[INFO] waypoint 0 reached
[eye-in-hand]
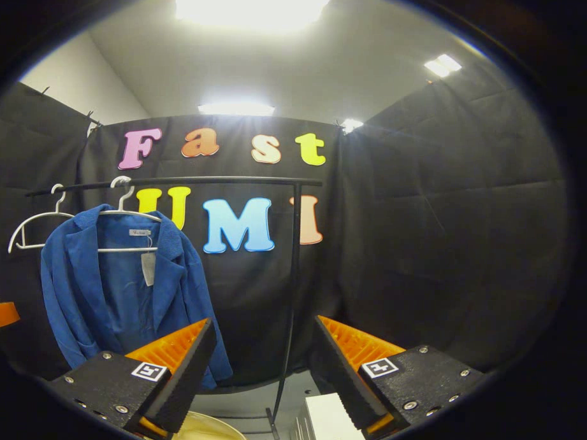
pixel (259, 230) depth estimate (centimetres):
99.4
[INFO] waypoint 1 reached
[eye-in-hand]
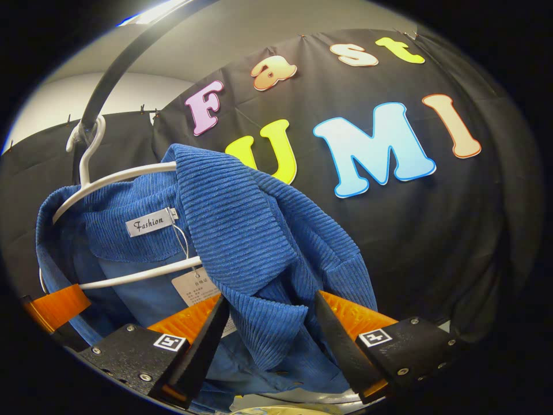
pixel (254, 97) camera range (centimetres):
68.1
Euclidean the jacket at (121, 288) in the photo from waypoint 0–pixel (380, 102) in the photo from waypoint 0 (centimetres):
344.6
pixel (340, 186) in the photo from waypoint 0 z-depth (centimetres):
113.5
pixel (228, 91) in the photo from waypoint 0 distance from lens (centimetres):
217.9
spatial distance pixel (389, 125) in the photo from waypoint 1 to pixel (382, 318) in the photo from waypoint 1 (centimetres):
61.2
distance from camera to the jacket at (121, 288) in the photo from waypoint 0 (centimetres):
30.7
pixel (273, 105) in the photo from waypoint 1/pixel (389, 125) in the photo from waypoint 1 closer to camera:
pixel (389, 125) in the photo from waypoint 1
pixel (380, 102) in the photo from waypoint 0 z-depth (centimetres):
236.3
